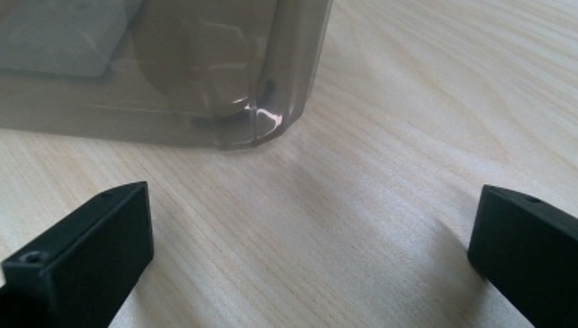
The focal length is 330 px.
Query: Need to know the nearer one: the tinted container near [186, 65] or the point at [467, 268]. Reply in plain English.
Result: When the tinted container near [186, 65] and the point at [467, 268] are compared by distance to the camera, the closer is the point at [467, 268].
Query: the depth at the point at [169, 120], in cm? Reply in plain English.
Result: Along the camera's viewing axis, the point at [169, 120] is 11.7 centimeters out.
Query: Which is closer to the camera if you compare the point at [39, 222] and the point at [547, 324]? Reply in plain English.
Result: Between the point at [39, 222] and the point at [547, 324], the one that comes first in depth is the point at [547, 324].
